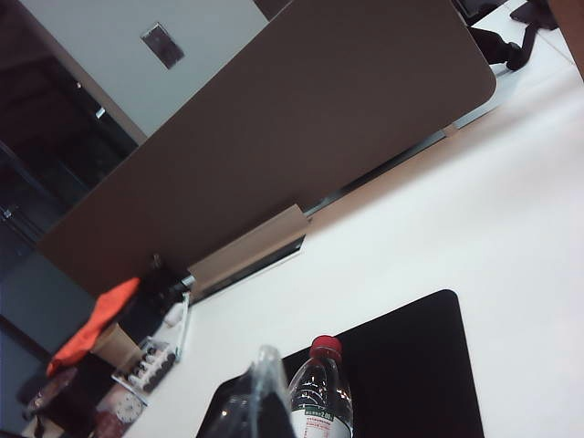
Input: Figure out the distance from the fingertips to the bottle at <320, 397>. Roughly is fine.
Output: 0.28 m
